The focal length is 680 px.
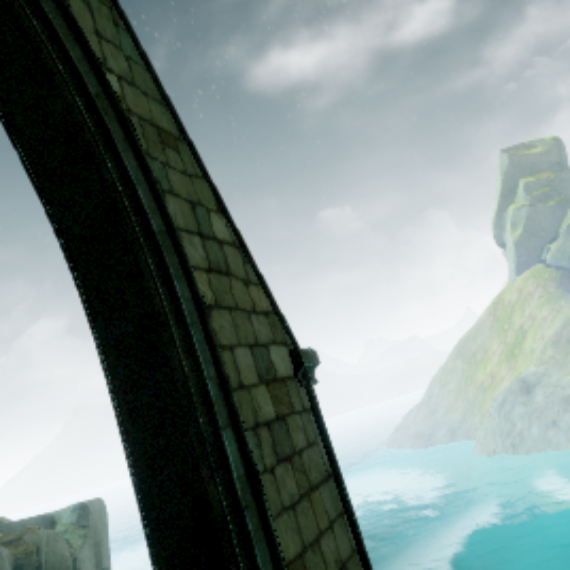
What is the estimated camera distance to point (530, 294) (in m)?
66.4

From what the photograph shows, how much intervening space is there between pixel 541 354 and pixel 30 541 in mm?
37068

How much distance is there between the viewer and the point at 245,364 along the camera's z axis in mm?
5304

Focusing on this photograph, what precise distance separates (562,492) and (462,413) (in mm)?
26912

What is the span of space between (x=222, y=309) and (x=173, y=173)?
3.72ft

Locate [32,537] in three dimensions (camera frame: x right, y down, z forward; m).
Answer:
(-9.39, 9.02, 25.84)

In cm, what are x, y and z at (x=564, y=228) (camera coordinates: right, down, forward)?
(2685, -614, 6882)

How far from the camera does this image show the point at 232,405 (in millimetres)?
4876

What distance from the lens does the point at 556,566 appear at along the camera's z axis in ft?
112

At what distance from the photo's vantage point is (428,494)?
6026 centimetres

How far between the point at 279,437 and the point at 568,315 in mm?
50103

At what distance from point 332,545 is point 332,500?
437 millimetres

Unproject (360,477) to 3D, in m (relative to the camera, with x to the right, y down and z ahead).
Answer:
(7.15, 18.62, 73.16)

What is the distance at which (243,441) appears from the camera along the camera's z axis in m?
4.85

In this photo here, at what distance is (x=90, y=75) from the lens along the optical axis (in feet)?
15.0

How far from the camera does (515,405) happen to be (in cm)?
4739

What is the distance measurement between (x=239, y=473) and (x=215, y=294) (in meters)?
1.29

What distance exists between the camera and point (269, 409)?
5.45 meters
